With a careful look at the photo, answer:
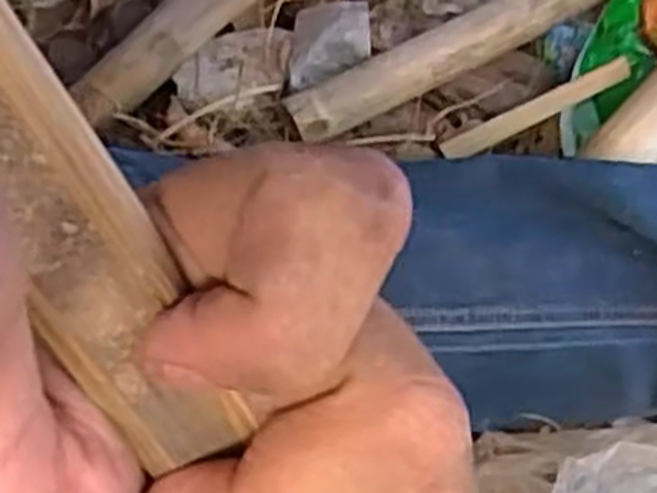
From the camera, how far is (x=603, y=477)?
0.561 m

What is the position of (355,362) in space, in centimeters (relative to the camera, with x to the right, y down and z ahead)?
(0.3, 1.5, 13.4)

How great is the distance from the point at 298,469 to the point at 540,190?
475 millimetres

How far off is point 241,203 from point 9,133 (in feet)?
0.092

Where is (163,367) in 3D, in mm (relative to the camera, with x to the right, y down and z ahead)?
(-20, 15, 134)

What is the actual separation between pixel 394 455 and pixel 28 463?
0.146 feet

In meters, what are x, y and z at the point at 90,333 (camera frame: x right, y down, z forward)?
(-0.030, 0.011, 0.135)

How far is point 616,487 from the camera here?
56.2 centimetres

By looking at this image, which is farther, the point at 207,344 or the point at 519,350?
the point at 519,350

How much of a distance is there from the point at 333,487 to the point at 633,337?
45.7 cm

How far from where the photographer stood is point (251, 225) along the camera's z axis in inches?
5.07

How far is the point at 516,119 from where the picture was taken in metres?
0.761

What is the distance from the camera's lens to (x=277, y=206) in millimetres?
126

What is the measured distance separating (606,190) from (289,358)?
0.493 meters

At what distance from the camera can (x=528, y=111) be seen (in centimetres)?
75.9

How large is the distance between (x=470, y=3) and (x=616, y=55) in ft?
0.384

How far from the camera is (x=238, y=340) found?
0.413 feet

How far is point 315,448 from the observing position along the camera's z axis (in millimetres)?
134

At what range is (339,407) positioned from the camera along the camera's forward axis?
5.22 inches
